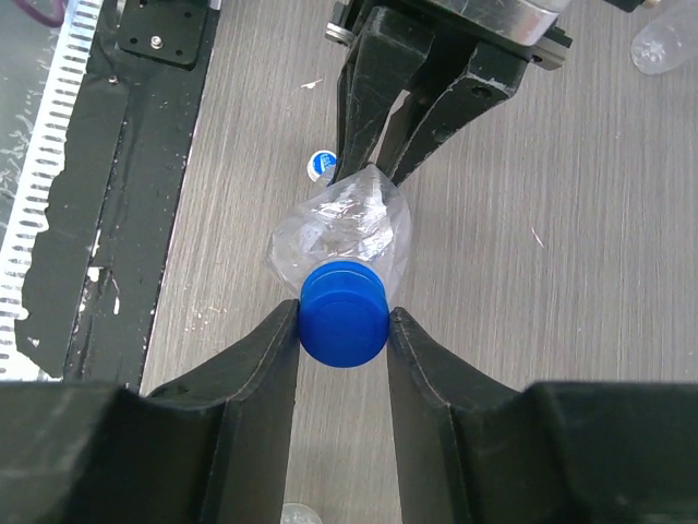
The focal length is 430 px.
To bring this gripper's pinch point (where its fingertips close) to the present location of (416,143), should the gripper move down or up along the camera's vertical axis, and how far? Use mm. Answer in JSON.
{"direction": "up", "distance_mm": 71}

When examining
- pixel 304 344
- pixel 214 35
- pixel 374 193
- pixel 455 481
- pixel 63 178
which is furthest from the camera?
pixel 214 35

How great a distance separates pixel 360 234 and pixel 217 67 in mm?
319

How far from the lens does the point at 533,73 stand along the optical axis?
49.4cm

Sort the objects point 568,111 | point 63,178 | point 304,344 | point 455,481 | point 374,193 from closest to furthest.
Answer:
point 455,481, point 304,344, point 374,193, point 63,178, point 568,111

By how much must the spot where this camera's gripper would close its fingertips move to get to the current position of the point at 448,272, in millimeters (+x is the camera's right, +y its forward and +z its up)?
(104, 292, 7)

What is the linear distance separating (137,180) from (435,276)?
297mm

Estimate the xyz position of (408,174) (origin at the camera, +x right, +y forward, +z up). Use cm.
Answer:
(2.8, 20.8, 4.2)

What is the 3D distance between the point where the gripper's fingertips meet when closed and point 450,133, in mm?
93

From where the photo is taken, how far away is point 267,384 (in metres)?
0.089

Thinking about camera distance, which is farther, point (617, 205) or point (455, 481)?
point (617, 205)

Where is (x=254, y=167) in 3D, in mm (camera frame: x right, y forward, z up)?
(-92, 408, 90)

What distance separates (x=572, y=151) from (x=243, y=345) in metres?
0.506

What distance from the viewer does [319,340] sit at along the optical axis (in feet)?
0.456

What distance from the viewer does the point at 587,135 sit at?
0.501 meters

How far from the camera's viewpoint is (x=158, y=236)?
15.00 inches

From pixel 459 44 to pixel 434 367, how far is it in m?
0.120

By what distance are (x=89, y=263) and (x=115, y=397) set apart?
1.261 ft

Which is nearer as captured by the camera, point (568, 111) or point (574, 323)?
point (574, 323)

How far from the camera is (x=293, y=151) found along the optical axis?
419 millimetres

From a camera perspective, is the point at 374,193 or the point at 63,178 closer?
the point at 374,193

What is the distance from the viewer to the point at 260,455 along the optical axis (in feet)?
0.273

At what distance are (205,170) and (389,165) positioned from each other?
0.248 meters

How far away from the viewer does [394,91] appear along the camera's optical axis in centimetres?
16.7

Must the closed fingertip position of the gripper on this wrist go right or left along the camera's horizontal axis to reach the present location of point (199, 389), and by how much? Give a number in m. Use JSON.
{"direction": "left", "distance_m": 0.023}

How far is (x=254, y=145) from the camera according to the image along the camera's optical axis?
41.0 centimetres

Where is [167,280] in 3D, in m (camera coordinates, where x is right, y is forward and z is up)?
(-0.163, 0.379, -0.016)
